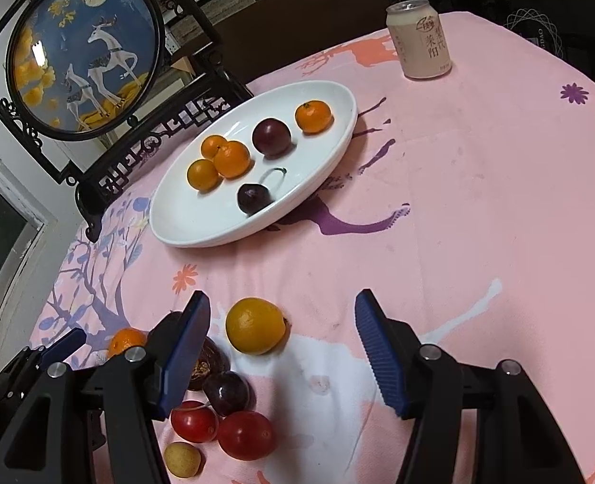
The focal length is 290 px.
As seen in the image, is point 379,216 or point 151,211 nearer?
point 379,216

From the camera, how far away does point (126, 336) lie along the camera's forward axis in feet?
0.658

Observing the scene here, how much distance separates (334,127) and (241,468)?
1.001ft

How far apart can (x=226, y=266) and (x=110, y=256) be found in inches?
9.94

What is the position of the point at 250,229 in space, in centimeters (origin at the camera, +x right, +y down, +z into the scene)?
(-3.5, -0.9, 22.0)

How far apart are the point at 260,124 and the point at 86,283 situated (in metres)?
0.359

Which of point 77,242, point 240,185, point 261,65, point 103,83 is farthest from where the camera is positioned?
point 261,65

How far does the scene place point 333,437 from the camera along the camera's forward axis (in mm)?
131

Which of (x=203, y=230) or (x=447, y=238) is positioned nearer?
(x=447, y=238)

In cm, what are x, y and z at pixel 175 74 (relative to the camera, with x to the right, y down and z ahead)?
(-51.5, -70.4, 101.7)

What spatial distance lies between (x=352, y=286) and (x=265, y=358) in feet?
0.239

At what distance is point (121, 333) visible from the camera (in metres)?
0.206

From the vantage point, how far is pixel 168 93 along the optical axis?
1083 millimetres

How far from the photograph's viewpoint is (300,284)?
0.666ft

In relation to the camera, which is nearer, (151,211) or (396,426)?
(396,426)

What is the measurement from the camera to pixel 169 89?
1071mm

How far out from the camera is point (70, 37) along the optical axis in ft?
0.903

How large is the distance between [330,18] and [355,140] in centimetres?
89.9

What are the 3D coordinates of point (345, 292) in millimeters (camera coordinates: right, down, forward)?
(31, 32, 184)

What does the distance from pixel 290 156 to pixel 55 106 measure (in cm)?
43.5

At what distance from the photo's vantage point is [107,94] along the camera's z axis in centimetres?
36.8

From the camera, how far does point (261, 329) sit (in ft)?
0.553

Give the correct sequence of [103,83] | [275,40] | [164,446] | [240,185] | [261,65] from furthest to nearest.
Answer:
1. [261,65]
2. [275,40]
3. [103,83]
4. [240,185]
5. [164,446]
